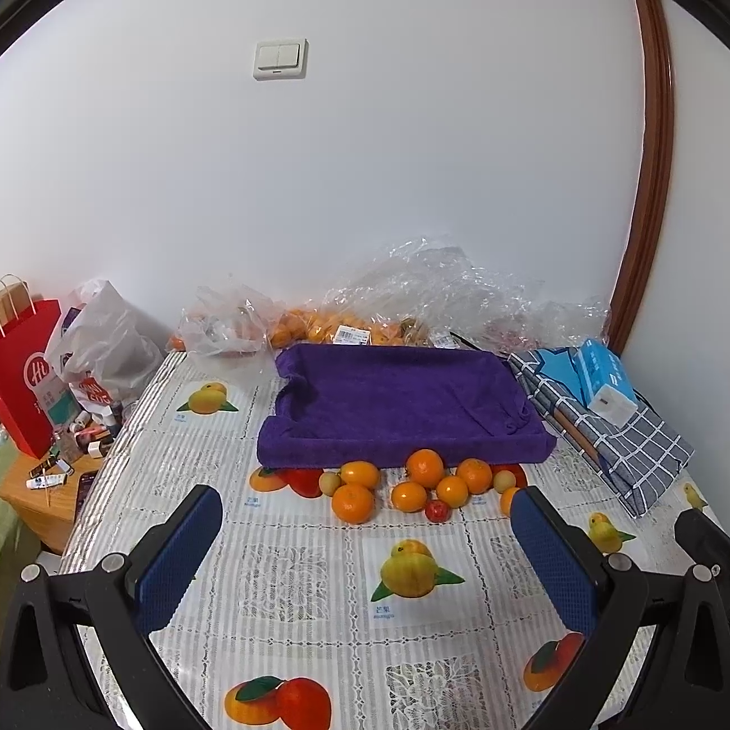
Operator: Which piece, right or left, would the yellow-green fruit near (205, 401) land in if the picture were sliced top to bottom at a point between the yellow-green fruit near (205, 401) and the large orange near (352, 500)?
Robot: Left.
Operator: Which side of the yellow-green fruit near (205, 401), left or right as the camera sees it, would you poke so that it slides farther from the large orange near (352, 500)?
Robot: Right.
